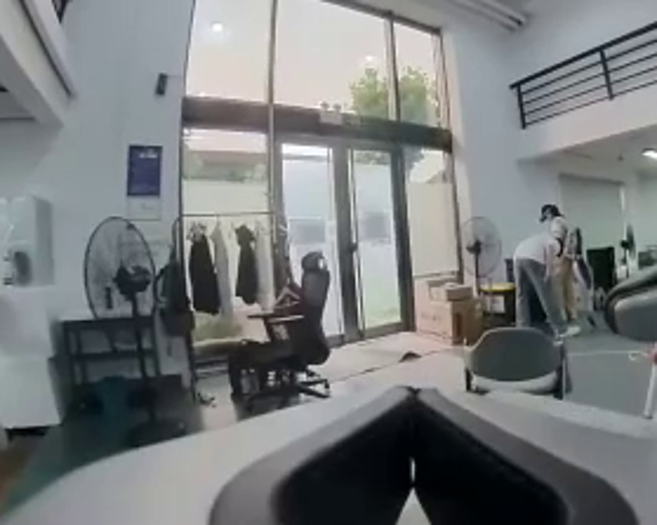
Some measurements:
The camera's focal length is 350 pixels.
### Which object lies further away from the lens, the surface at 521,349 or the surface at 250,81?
The surface at 250,81.

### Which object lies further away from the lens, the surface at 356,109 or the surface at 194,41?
The surface at 356,109.

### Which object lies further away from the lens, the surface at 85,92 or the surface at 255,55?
The surface at 255,55.

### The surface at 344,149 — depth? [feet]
13.1 ft.

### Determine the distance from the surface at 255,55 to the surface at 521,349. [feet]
12.2 ft.

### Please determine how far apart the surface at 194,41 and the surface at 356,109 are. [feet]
6.4 ft.

